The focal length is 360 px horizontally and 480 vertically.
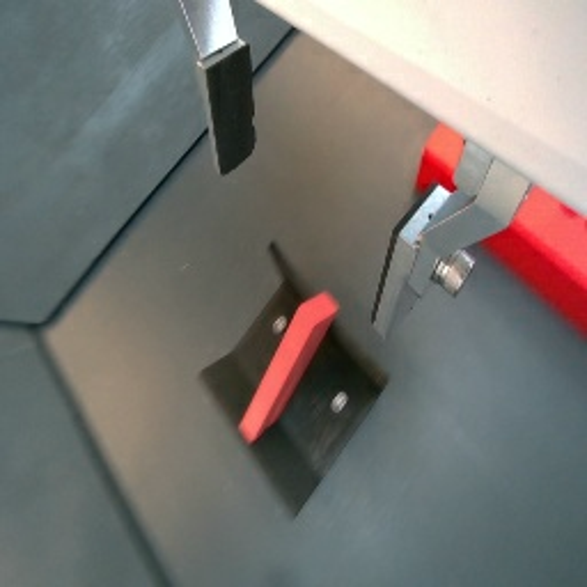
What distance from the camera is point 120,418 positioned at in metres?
0.35

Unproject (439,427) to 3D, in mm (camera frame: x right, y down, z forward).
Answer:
(130, 86, 303)

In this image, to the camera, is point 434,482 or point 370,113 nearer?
point 434,482

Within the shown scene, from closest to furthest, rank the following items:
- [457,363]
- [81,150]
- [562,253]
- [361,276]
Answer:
[562,253]
[457,363]
[361,276]
[81,150]

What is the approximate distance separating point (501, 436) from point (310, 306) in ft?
0.61

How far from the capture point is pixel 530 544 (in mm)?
274

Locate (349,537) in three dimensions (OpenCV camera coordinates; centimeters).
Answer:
(5.2, 15.3, 29.7)

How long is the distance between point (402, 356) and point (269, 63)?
0.29m

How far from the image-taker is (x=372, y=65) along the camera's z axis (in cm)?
8.0

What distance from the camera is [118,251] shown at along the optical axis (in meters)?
0.40

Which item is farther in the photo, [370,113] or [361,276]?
[370,113]

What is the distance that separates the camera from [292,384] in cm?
29.5

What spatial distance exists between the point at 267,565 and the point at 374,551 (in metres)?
0.09

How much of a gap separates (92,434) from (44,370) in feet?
0.25

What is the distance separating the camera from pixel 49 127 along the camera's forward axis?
35.4cm

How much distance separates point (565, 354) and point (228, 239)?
0.32 metres

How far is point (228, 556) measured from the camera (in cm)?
30.9

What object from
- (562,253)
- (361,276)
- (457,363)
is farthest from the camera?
(361,276)

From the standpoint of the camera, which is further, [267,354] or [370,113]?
[370,113]

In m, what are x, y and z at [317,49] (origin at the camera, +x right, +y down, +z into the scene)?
(0.035, -0.211, 0.410)

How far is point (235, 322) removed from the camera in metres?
0.36

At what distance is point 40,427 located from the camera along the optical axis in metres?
0.34

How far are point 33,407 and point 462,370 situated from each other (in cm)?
40.3
